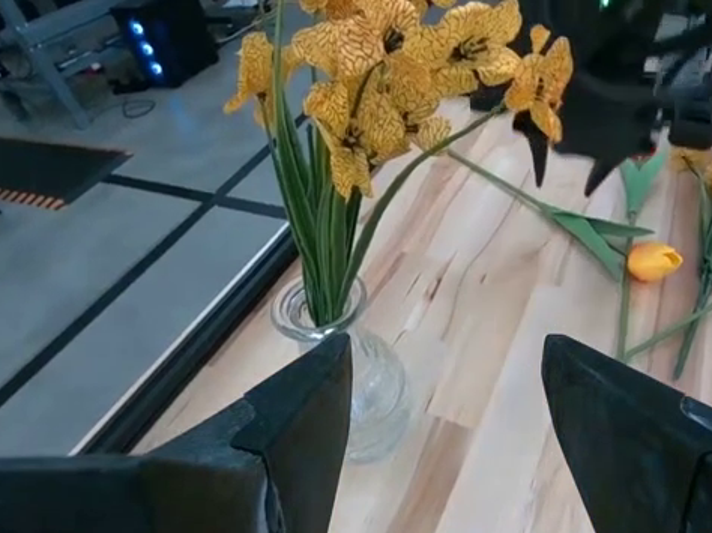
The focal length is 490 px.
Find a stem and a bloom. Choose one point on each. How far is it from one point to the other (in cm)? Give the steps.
Stem: pixel (670, 331), depth ≈ 36.8 cm
Bloom: pixel (654, 255), depth ≈ 39.1 cm
Offset across the image ≈ 5.8 cm
Depth offset = 39.1 - 36.8 = 2.3 cm
Total distance = sqrt(offset across the image^2 + depth offset^2) = sqrt(5.8^2 + 2.3^2) = 6.2 cm
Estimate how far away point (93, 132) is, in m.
2.84
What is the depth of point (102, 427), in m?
0.36
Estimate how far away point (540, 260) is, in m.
0.44
